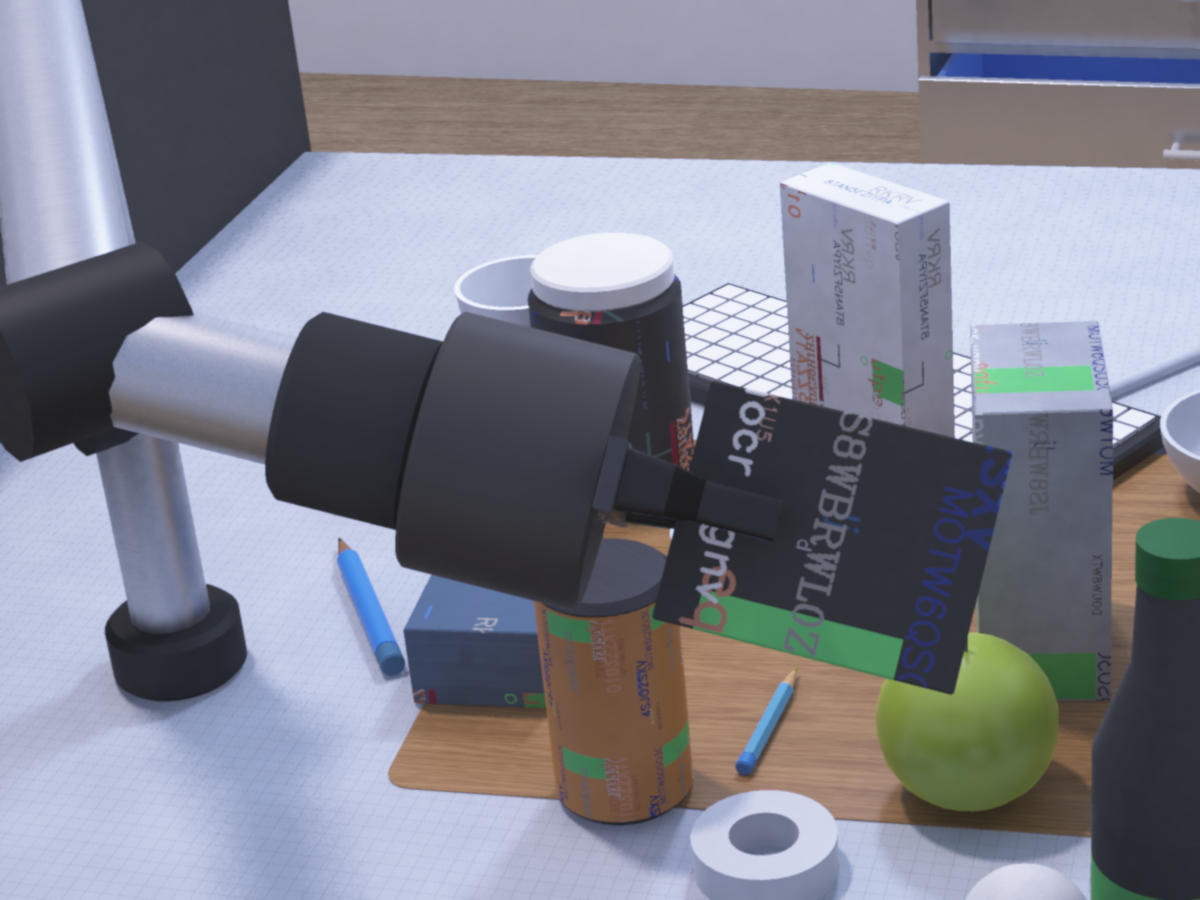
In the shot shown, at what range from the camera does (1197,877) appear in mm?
894

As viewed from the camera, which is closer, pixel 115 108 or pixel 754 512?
pixel 754 512

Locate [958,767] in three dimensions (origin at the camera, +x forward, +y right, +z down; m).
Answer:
(1.067, 0.160, 0.142)

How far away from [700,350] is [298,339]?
0.816 m

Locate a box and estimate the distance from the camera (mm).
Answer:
(1049,498), 1127 mm

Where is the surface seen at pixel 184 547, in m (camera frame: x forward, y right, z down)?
(1.235, -0.214, 0.050)

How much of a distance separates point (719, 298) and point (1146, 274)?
0.955 feet

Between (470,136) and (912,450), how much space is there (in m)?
3.147

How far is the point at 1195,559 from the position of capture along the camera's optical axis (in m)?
0.848

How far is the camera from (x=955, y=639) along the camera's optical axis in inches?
28.29

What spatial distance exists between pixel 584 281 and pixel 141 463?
10.85 inches

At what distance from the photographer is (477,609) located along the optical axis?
1219 mm

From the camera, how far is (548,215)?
1812 mm

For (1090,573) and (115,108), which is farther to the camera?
(115,108)

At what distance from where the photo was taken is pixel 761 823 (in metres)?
1.093

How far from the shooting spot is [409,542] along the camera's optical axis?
0.728m

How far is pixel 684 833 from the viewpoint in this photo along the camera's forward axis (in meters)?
1.114

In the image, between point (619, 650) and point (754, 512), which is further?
point (619, 650)
